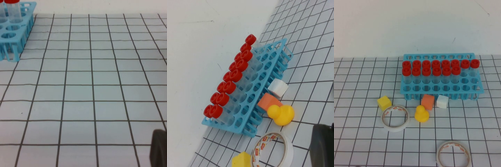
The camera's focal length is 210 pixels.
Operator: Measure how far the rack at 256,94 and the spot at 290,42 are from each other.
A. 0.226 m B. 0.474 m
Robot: A
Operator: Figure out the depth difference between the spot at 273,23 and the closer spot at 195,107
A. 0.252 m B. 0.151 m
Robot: B
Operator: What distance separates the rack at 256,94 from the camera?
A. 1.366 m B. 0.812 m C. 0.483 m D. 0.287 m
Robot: C
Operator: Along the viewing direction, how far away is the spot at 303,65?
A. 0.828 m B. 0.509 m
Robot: B
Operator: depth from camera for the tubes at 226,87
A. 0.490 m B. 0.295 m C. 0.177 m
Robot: A
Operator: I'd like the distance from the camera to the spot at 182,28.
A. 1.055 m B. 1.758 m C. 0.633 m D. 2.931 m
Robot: C
